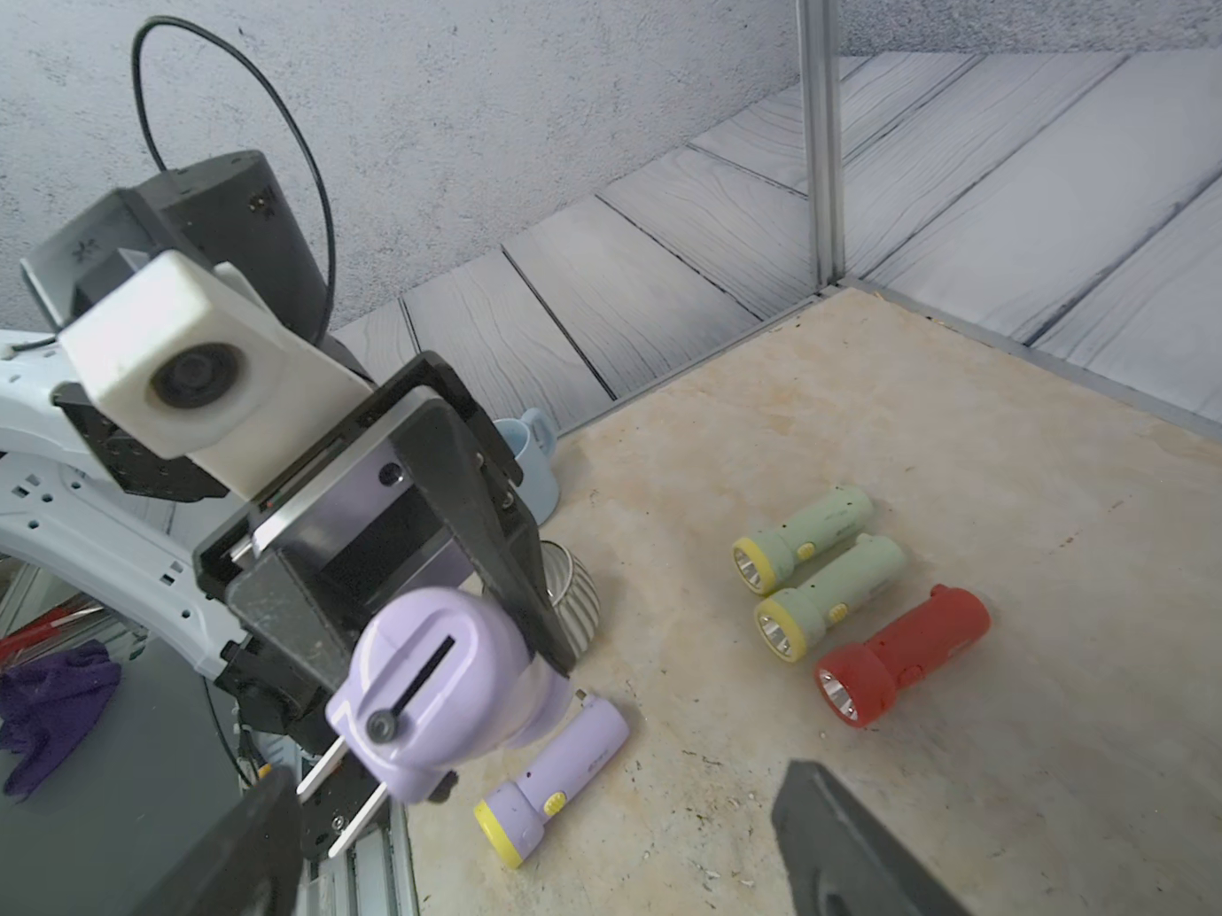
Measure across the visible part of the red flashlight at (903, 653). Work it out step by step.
True size ≈ 12.3 cm
Endpoints: (828, 701), (982, 604)
Size in pixels = sqrt((982 - 828)^2 + (701 - 604)^2) = 182 px
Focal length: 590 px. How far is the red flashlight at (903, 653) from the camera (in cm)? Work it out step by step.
Depth = focal length * true size / size in pixels = 590 * 12.3 / 182 = 39.9 cm
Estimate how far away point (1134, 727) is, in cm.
35.4
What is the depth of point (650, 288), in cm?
76.2
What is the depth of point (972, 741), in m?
0.375
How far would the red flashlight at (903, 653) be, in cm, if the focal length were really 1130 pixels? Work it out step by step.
Depth = focal length * true size / size in pixels = 1130 * 12.3 / 182 = 76.4 cm
